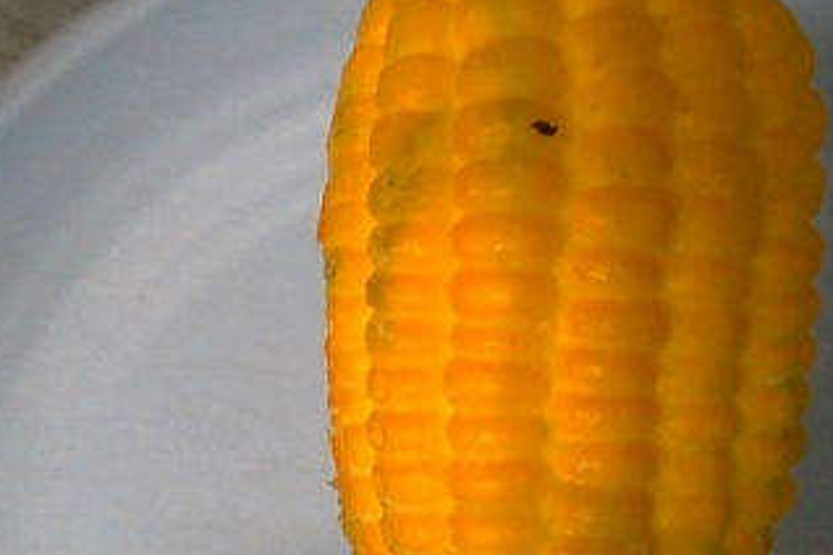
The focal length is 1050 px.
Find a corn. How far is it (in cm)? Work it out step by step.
Location: (574, 244)
Endpoints: (338, 477), (791, 487)
Span in pixels = √((791 − 338)² + (487 − 477)²) = 453 px
Real span ≈ 4.0 cm
Depth = focal length × real span ÷ span in pixels = 1050 × 4.0 ÷ 453 = 9.3 cm
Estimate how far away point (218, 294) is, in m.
0.176
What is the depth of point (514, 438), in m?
0.085
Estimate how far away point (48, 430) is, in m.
0.178
